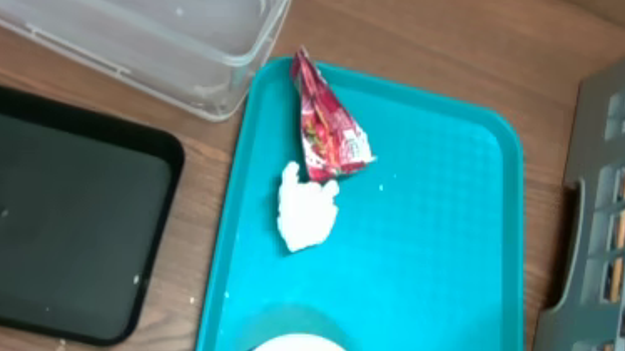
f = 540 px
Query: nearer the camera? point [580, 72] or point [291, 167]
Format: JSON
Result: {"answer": "point [291, 167]"}
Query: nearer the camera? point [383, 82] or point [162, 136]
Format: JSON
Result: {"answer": "point [162, 136]"}
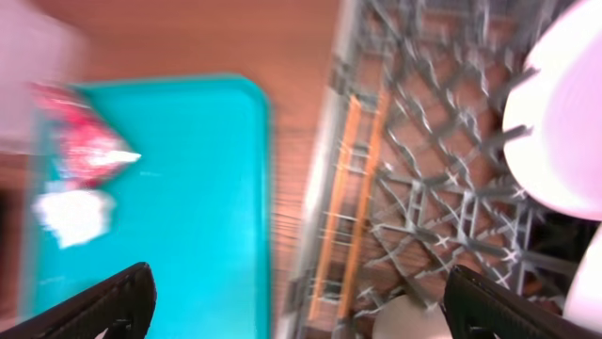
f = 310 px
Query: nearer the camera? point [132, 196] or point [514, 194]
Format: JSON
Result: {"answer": "point [514, 194]"}
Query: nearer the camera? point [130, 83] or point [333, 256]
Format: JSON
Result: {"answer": "point [333, 256]"}
